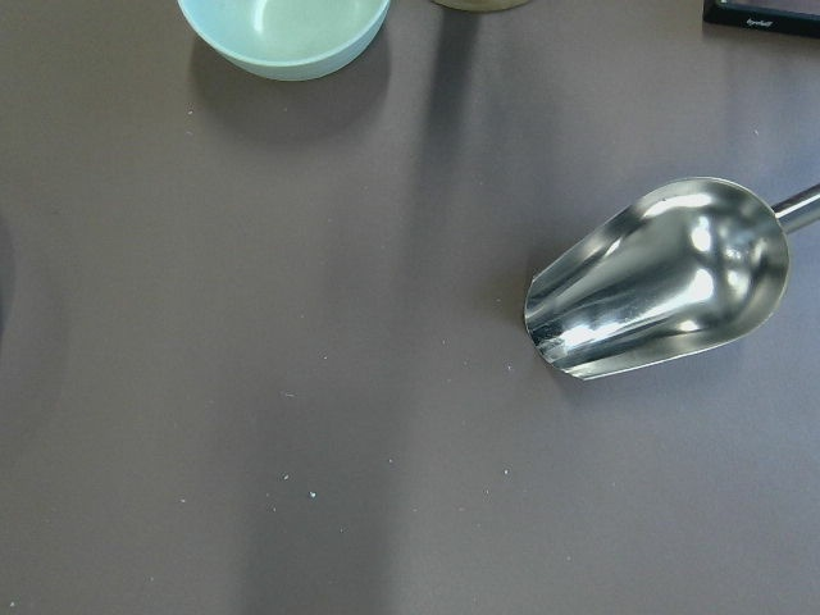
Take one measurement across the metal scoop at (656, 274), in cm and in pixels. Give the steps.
True size ≈ 14.9 cm
Edges: (524, 308), (785, 242)
Apparent size = √((785 - 524)² + (308 - 242)²) = 269 px
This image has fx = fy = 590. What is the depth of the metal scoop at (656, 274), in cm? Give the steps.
Distance = focal length × true size / apparent size = 590 × 14.9 / 269 = 32.7 cm
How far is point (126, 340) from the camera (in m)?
0.374
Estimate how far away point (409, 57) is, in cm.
39.7
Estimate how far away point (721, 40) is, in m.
0.392
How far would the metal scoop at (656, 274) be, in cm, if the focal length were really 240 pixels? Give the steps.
Distance = focal length × true size / apparent size = 240 × 14.9 / 269 = 13.3 cm
